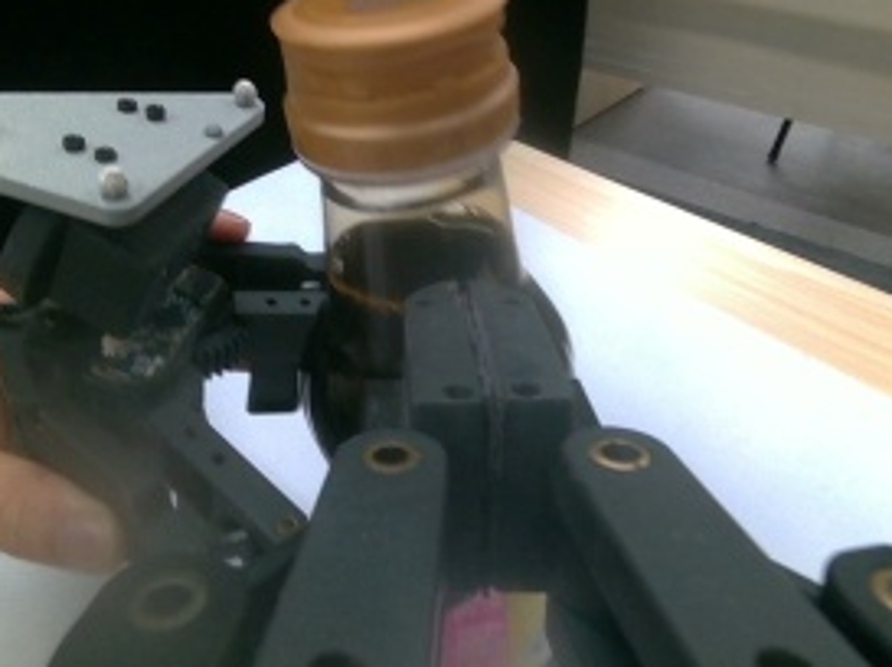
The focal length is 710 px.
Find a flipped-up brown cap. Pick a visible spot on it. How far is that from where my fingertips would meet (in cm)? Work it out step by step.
Where the fingertips would meet: pixel (456, 338), depth ≈ 11.2 cm
Flipped-up brown cap: pixel (390, 34), depth ≈ 10.4 cm
Ahead = object depth - fingertip depth = 10.4 - 11.2 = -0.8 cm
Right of the fingertips ≈ -1.0 cm
Down from the fingertips ≈ -4.5 cm
Total distance = sqrt(ahead^2 + right^2 + down^2) = sqrt((-0.8)^2 + (-1.0)^2 + (-4.5)^2) = 4.7 cm
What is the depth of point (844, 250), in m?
1.491
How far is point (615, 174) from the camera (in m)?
1.843
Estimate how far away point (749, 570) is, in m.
0.055
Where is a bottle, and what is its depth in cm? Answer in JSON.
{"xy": [400, 109], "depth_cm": 10.9}
